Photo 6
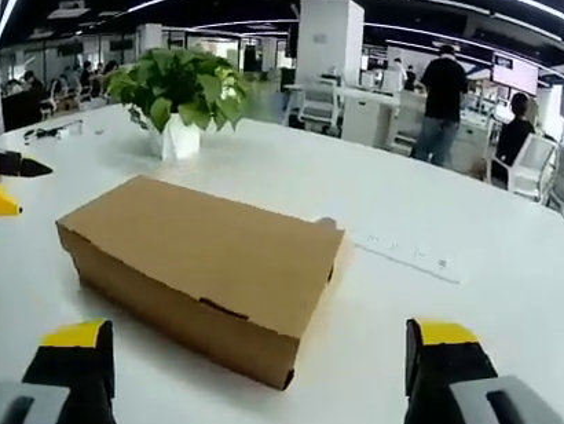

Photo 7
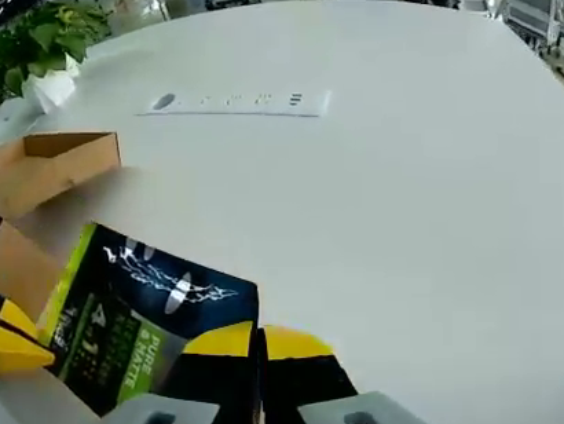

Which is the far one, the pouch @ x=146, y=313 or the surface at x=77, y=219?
The surface at x=77, y=219 is deeper.
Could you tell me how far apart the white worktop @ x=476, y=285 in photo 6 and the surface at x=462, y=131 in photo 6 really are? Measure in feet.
It's about 8.6 feet.
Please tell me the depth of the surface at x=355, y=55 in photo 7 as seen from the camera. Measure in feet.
About 1.3 feet from the camera.
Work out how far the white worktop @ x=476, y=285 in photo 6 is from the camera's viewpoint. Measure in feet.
The depth is 1.2 feet.
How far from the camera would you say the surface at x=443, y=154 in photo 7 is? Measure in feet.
Estimated at 0.8 feet.
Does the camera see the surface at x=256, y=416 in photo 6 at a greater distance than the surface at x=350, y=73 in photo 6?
no
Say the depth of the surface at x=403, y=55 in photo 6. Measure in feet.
16.6 feet from the camera.
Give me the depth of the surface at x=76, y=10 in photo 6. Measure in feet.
Around 12.3 feet.
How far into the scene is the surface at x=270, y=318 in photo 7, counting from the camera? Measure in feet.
I'd estimate 0.6 feet.
